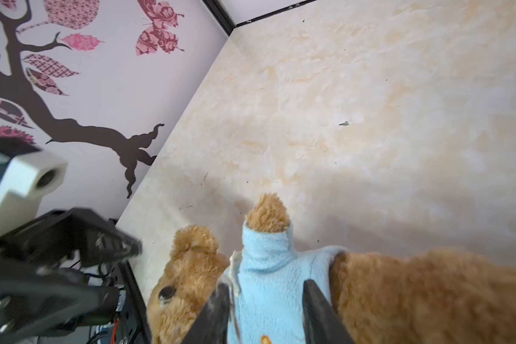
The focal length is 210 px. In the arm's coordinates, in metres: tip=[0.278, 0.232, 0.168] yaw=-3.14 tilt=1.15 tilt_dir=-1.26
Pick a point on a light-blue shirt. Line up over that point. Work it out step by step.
Light-blue shirt: at (265, 270)
Spot straight below the gripper: (350, 305)
Offset right in the image ≈ -0.036 m
Offset up in the image ≈ 0.020 m
Image right, in the arm's axes = (cos(yaw), sin(yaw)) = (cos(-3.14), sin(-3.14)) = (-1.000, -0.002)
Image up, in the arm's axes = (-sin(yaw), cos(yaw)) = (0.002, -1.000)
Move = offset right × image right + offset up × image up = -0.036 × (-1.000, -0.002) + 0.020 × (0.002, -1.000) = (0.036, -0.020) m
Goal = tip + move = (0.278, 0.232) + (0.036, -0.020) = (0.314, 0.212) m
Length of the move = √(0.036² + (-0.020)²) = 0.041 m
Lined up already (within 0.02 m)? 0.041 ≥ 0.02, so no
